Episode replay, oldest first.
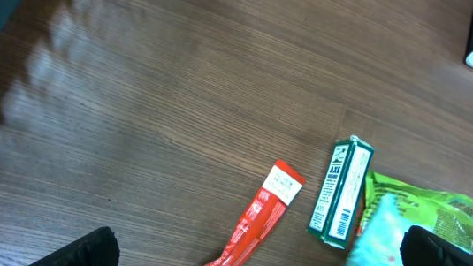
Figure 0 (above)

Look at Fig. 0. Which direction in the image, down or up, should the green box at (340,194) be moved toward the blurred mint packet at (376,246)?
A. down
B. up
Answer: A
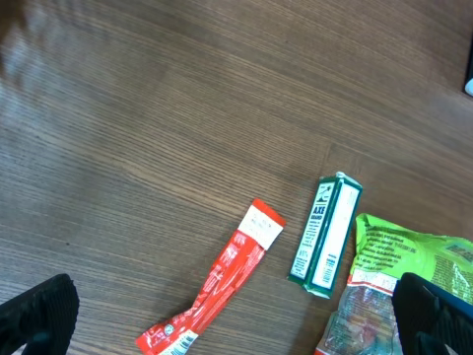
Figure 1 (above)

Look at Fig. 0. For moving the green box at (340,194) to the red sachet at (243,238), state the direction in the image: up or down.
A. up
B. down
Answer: B
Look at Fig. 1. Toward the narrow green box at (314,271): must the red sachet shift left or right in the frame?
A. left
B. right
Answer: B
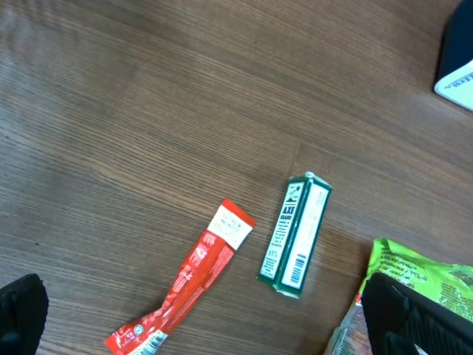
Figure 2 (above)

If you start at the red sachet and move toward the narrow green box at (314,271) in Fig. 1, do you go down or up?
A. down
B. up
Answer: B
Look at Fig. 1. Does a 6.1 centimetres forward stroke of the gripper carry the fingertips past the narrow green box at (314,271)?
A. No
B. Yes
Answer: A
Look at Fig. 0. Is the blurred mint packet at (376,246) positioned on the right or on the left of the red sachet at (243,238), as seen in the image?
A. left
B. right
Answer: B
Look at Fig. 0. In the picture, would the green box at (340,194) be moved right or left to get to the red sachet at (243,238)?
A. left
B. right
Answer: A
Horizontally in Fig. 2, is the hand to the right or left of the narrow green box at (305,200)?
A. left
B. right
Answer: A
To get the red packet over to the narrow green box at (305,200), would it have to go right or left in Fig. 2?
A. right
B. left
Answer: A
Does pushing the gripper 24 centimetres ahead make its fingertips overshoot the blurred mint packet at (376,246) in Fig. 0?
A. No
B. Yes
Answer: B
